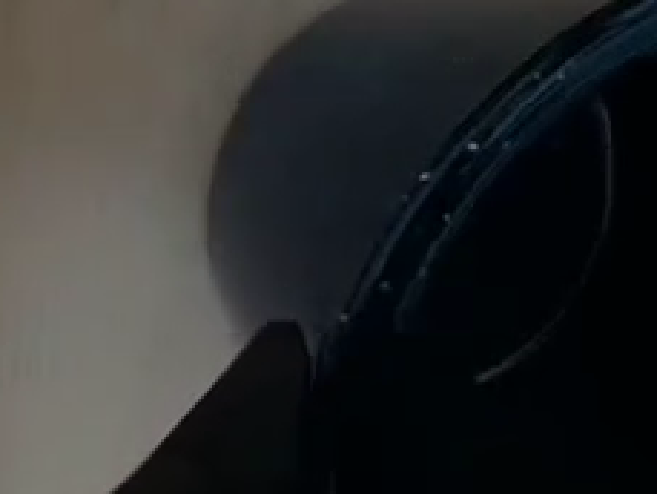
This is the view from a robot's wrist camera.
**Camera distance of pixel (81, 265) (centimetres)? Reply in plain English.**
Seen from the camera, pixel (81, 265) lies at a depth of 17.4 centimetres.

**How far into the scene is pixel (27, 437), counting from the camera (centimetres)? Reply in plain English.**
In this image, the depth of pixel (27, 437) is roughly 18.2 centimetres.

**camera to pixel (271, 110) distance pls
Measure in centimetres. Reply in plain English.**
Looking through the camera, pixel (271, 110) is about 17.5 centimetres away.

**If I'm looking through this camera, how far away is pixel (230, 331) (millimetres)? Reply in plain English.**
In this image, the depth of pixel (230, 331) is roughly 188 millimetres.

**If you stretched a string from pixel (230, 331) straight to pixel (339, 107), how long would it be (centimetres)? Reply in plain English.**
The straight-line distance between pixel (230, 331) and pixel (339, 107) is 5.0 centimetres.

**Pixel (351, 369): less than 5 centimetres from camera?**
no

